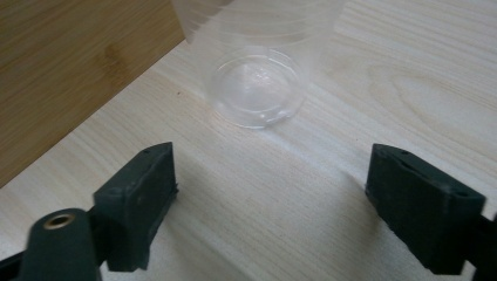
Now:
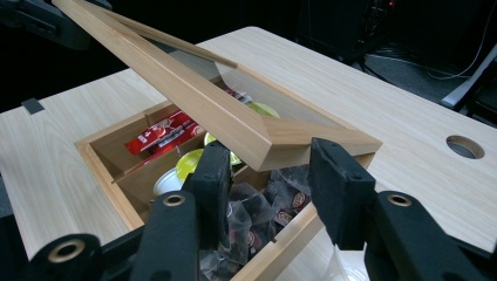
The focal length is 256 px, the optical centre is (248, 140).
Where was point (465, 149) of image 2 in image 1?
out of view
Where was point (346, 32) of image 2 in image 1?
out of view
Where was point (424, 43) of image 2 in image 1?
out of view
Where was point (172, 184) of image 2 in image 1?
out of view
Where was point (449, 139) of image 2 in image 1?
out of view
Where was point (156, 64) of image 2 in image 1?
out of view
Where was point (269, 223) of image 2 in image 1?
out of view
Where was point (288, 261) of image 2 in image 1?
[141, 51]
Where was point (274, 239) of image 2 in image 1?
out of view
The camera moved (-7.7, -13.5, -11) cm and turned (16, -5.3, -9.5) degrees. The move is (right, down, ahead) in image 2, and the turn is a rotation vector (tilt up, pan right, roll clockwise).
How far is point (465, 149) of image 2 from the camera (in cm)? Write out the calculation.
Same point in image 1: out of view, so can't triangulate
Estimated depth ≈ 38.9 cm
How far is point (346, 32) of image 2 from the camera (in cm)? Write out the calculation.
Same point in image 1: out of view, so can't triangulate
Estimated depth ≈ 161.8 cm
